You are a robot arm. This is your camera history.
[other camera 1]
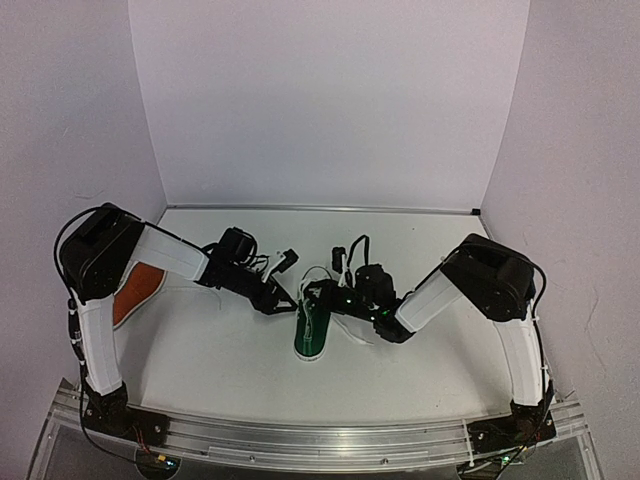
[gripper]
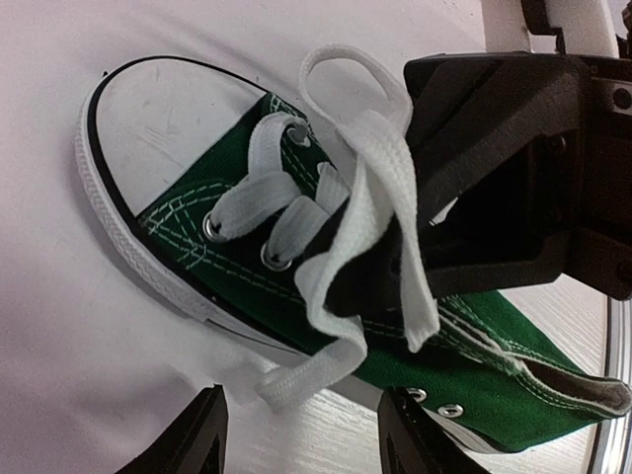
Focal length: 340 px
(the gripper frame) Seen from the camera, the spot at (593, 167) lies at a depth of 0.07 m.
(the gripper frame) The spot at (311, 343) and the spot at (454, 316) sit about 0.05 m from each other.
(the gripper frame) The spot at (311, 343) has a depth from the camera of 0.10 m.
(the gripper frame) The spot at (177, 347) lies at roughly 0.11 m from the camera.
